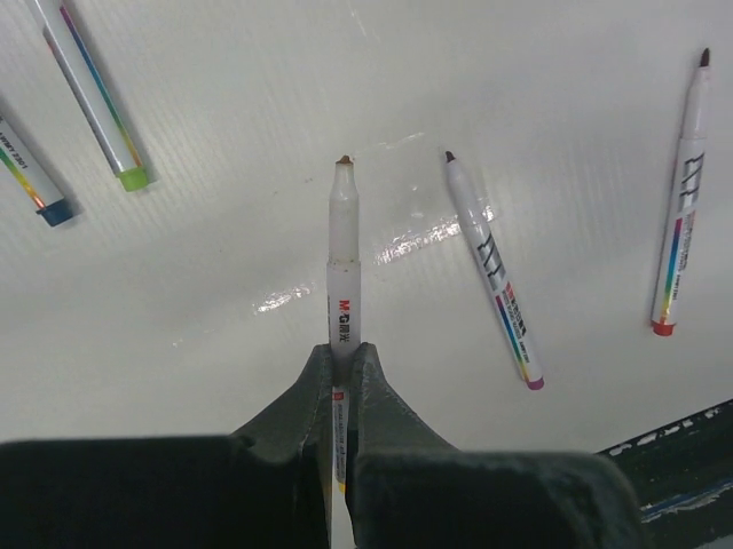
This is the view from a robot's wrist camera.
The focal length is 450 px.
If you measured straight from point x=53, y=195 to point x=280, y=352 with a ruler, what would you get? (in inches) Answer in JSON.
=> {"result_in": 4.4}
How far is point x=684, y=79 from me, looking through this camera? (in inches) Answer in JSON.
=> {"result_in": 7.5}
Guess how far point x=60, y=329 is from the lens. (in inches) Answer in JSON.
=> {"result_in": 7.5}
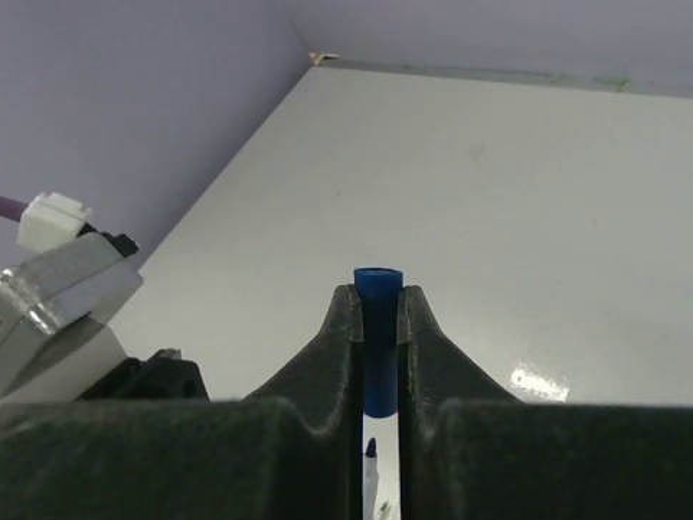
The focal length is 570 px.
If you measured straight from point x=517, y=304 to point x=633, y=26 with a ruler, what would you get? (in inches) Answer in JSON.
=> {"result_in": 12.7}
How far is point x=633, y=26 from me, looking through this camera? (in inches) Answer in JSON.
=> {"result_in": 21.9}
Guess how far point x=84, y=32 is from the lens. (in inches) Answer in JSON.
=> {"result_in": 27.4}
